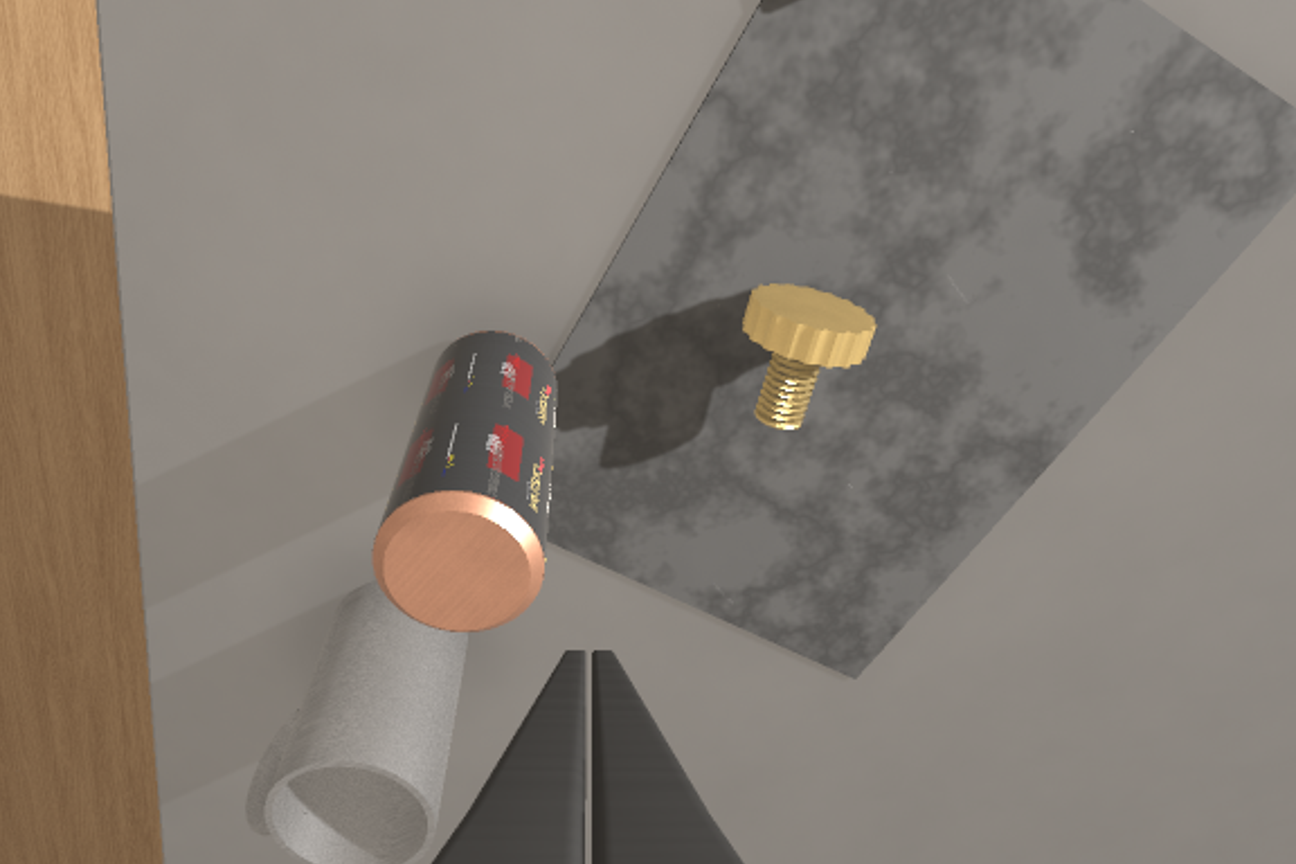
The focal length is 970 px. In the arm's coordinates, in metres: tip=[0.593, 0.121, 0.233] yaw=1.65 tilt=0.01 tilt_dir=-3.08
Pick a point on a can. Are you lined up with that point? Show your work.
Can: at (473, 489)
Spot straight below the gripper: (590, 205)
Offset right in the image ≈ -0.035 m
Offset up in the image ≈ -0.050 m
Image right, in the arm's axes = (cos(yaw), sin(yaw)) = (cos(1.65), sin(1.65)) = (-0.079, 0.997)
Image up, in the arm's axes = (-sin(yaw), cos(yaw)) = (-0.997, -0.079)
Move = offset right × image right + offset up × image up = -0.035 × (-0.079, 0.997) + (-0.050) × (-0.997, -0.079) = (0.053, -0.031) m
Target = tip + move = (0.593, 0.121) + (0.053, -0.031) = (0.646, 0.090) m
Distance to move = √(0.053² + (-0.031)²) = 0.061 m
Lined up (within 0.02 m)? 0.061 ≥ 0.02, so no
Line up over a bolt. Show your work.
Bolt: at (802, 338)
Spot straight below the gripper: (590, 205)
Offset right in the image ≈ 0.076 m
Offset up in the image ≈ -0.035 m
Image right, in the arm's axes = (cos(yaw), sin(yaw)) = (cos(1.65), sin(1.65)) = (-0.079, 0.997)
Image up, in the arm's axes = (-sin(yaw), cos(yaw)) = (-0.997, -0.079)
Move = offset right × image right + offset up × image up = 0.076 × (-0.079, 0.997) + (-0.035) × (-0.997, -0.079) = (0.029, 0.079) m
Target = tip + move = (0.593, 0.121) + (0.029, 0.079) = (0.622, 0.200) m
Distance to move = √(0.029² + 0.079²) = 0.084 m
Lined up already (within 0.02 m)? 0.084 ≥ 0.02, so no
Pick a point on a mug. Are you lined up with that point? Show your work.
Mug: at (365, 723)
Spot straight below the gripper: (590, 205)
Offset right in the image ≈ -0.089 m
Offset up in the image ≈ -0.181 m
Image right, in the arm's axes = (cos(yaw), sin(yaw)) = (cos(1.65), sin(1.65)) = (-0.079, 0.997)
Image up, in the arm's axes = (-sin(yaw), cos(yaw)) = (-0.997, -0.079)
Move = offset right × image right + offset up × image up = -0.089 × (-0.079, 0.997) + (-0.181) × (-0.997, -0.079) = (0.187, -0.074) m
Target = tip + move = (0.593, 0.121) + (0.187, -0.074) = (0.780, 0.047) m
Distance to move = √(0.187² + (-0.074)²) = 0.201 m
Lined up (within 0.02 m)? 0.201 ≥ 0.02, so no
